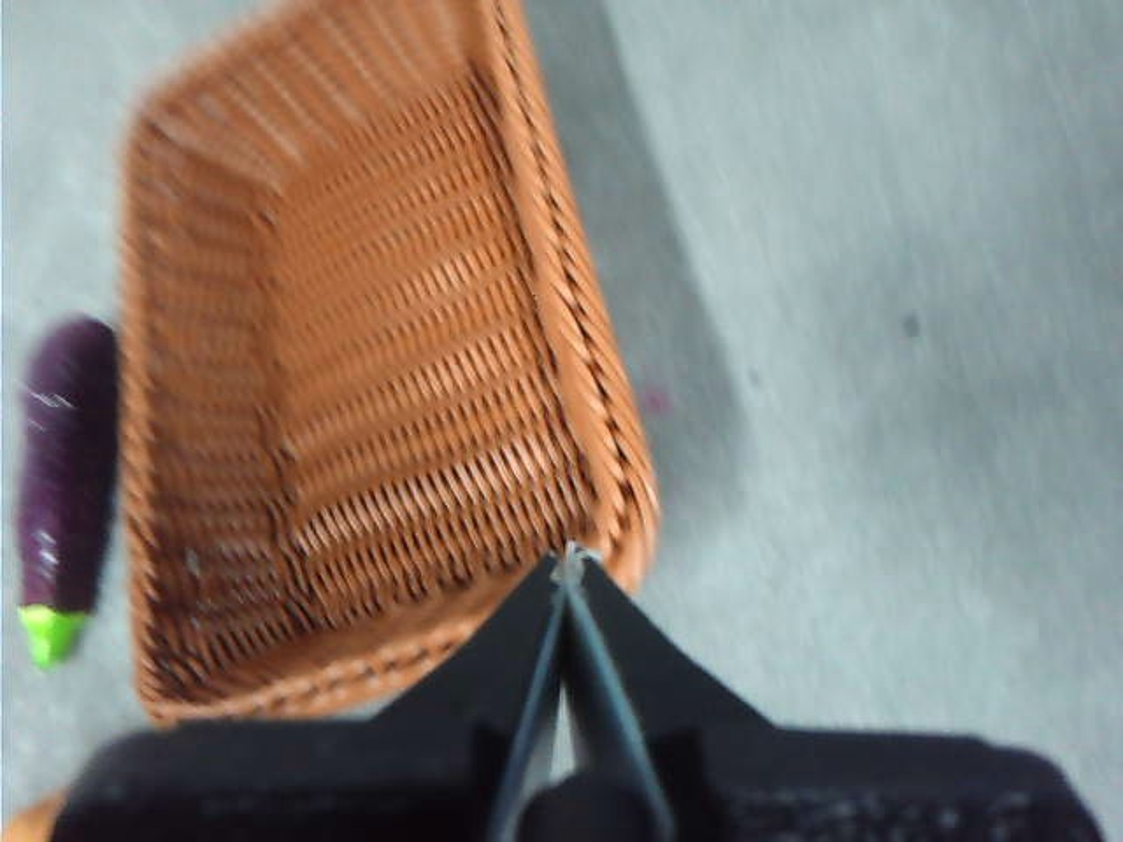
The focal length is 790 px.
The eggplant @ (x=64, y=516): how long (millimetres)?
159

